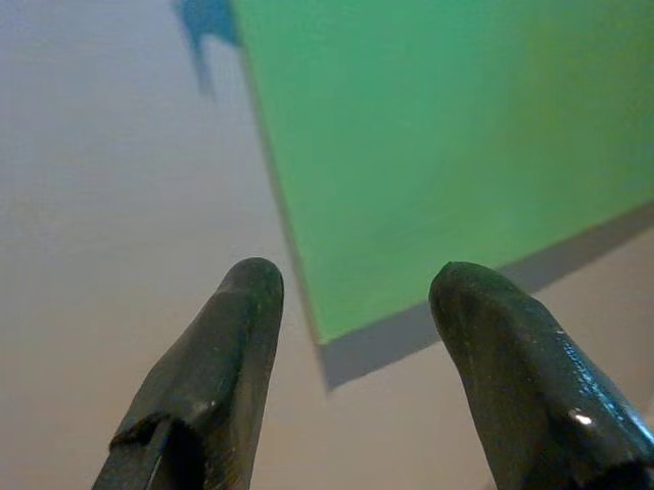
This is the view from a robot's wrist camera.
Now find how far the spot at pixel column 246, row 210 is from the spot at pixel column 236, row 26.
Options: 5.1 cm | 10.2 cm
10.2 cm
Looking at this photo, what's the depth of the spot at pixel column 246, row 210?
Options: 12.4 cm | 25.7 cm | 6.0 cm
25.7 cm
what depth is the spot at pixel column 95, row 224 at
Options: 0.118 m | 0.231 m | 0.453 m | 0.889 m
0.231 m
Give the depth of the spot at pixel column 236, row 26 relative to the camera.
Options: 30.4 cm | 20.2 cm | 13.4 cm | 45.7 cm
20.2 cm
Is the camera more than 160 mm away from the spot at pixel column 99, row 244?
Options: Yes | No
Yes
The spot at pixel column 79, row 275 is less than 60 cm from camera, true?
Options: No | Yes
Yes
